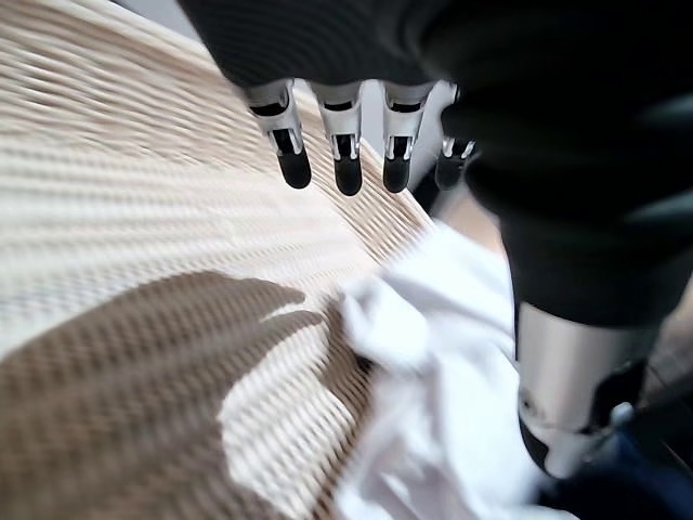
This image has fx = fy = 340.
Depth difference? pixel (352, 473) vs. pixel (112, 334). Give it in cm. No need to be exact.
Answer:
3 cm
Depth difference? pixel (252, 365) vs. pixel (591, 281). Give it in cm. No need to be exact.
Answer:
10 cm
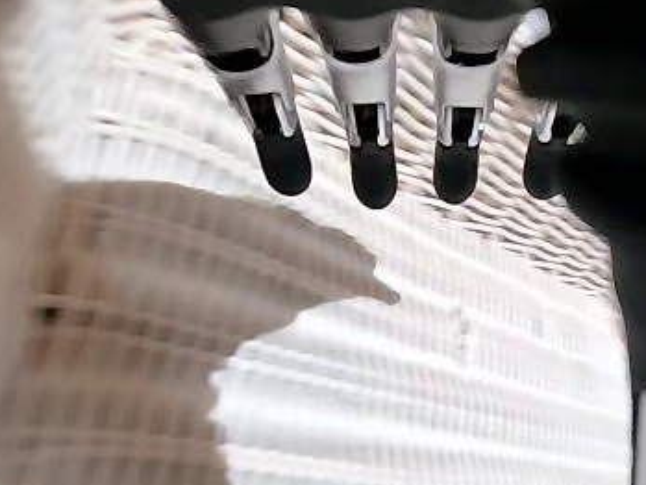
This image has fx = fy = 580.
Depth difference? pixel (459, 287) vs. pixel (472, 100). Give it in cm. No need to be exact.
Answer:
10 cm
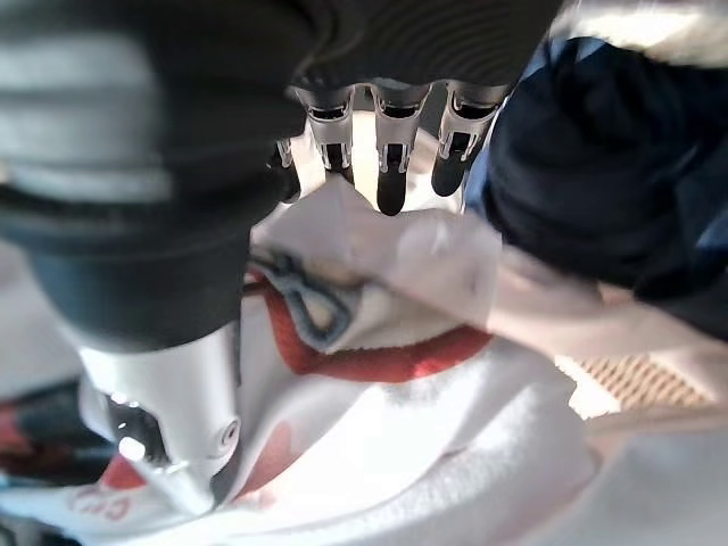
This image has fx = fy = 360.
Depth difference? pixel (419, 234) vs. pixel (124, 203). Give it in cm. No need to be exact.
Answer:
8 cm
